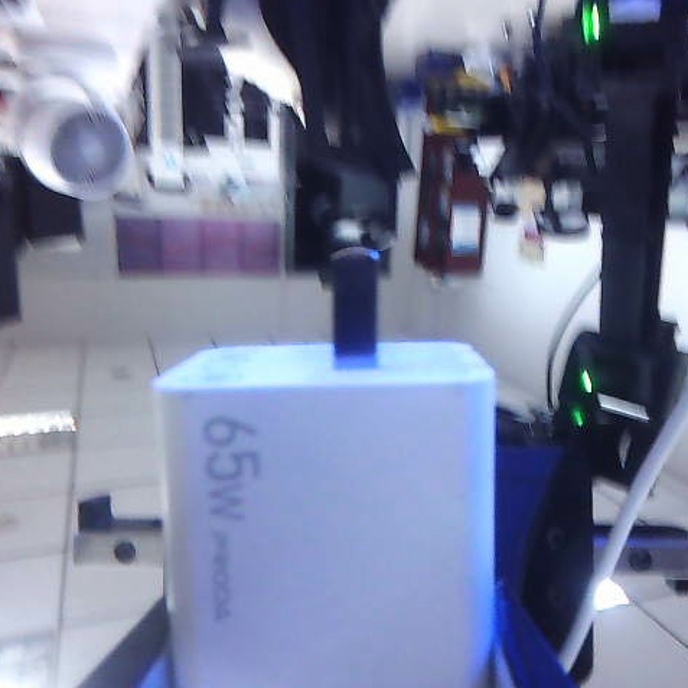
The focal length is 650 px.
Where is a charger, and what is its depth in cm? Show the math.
Pixel: (325, 515)
Endpoints: (165, 513), (494, 513)
Size in pixels = 494 - 165 = 329 px
Physical size ≈ 3.9 cm
Distance = focal length × physical size / size in pixels = 650 × 3.9 / 329 = 7.7 cm
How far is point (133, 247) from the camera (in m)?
5.580
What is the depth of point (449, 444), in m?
0.079
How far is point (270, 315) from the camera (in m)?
6.160
